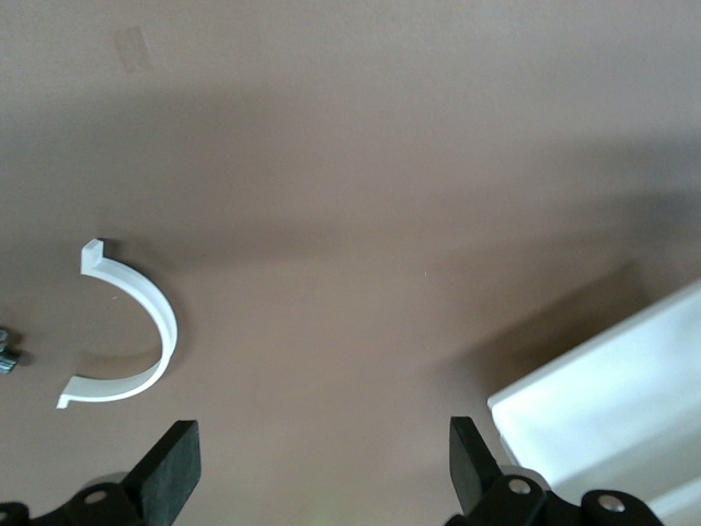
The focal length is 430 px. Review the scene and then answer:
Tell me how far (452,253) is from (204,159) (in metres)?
0.247

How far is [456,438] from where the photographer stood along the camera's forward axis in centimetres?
13.8

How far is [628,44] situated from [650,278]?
0.807 ft

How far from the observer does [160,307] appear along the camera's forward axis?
407 mm

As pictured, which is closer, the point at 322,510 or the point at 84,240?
the point at 84,240

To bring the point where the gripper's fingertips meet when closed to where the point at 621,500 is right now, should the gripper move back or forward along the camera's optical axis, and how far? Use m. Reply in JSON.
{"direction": "back", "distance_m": 0.070}

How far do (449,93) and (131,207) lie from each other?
0.957 ft

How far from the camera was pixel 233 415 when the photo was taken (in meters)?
0.492

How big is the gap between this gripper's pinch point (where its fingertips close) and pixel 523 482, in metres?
0.081

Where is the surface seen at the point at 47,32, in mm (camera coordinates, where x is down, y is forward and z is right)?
(-172, 309, -224)

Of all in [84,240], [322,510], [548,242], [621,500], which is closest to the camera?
[621,500]

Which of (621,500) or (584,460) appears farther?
(584,460)

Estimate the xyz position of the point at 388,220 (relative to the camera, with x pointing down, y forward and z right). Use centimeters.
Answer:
(-4.4, 40.1, 3.2)

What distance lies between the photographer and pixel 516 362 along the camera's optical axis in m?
0.496

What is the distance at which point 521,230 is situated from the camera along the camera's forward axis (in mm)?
419

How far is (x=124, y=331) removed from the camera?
42.8 centimetres

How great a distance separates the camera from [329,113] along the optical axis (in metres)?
0.353

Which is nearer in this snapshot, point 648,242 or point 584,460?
point 648,242

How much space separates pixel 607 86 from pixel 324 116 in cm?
24.6

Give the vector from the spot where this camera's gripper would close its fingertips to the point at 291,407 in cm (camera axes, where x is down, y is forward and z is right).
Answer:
(10.0, 33.0, -6.2)

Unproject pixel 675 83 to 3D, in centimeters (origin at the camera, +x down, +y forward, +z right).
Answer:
(-16.1, 36.9, 28.1)

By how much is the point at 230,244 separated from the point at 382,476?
37.7 cm

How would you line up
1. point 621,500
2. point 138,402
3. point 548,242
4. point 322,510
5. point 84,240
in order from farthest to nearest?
point 322,510 > point 138,402 > point 548,242 > point 84,240 > point 621,500

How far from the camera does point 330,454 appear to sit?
0.536 m

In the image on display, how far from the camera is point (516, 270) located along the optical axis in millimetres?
439

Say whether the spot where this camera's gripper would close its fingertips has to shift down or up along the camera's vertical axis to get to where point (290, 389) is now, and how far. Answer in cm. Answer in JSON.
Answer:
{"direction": "down", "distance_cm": 7.6}

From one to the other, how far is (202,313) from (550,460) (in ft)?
1.408
